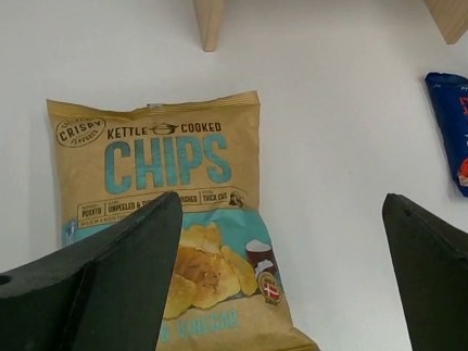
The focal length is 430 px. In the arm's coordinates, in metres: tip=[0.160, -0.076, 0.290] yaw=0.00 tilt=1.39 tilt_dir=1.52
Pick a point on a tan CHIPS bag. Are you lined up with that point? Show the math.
Tan CHIPS bag: at (228, 321)
Spot straight below the gripper: (218, 306)
Offset right in the image ≈ 0.009 m
Offset up in the image ≈ -0.009 m
Image right, in the arm's axes = (cos(yaw), sin(yaw)) = (cos(0.00), sin(0.00)) = (1.000, 0.000)
Image up, in the arm's axes = (-sin(yaw), cos(yaw)) = (0.000, 1.000)
Move = offset right × image right + offset up × image up = 0.009 × (1.000, 0.000) + (-0.009) × (0.000, 1.000) = (0.009, -0.009) m
Target = tip + move = (0.160, -0.076) + (0.009, -0.009) = (0.169, -0.085) m
Length of the move = √(0.009² + (-0.009)²) = 0.013 m
Lined up (within 0.02 m)? 0.013 < 0.02, so yes
